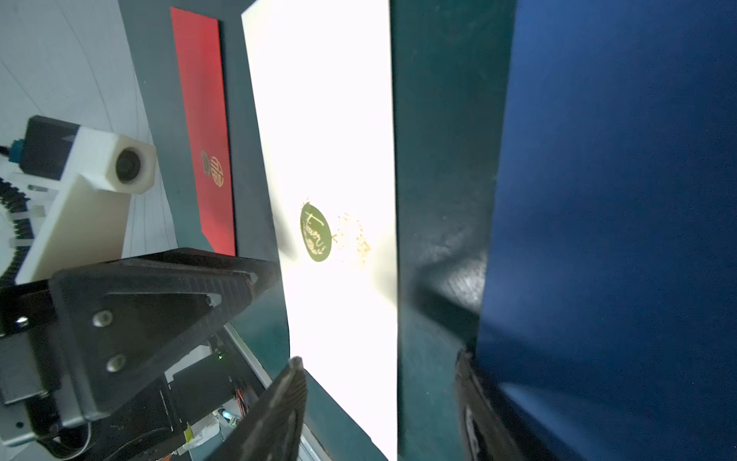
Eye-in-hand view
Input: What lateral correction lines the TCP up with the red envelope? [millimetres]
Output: left: 142 mm
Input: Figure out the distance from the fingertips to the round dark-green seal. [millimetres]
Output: 79 mm
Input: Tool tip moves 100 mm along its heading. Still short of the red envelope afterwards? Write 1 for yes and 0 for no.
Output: 1
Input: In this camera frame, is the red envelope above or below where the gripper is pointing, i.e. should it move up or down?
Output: up
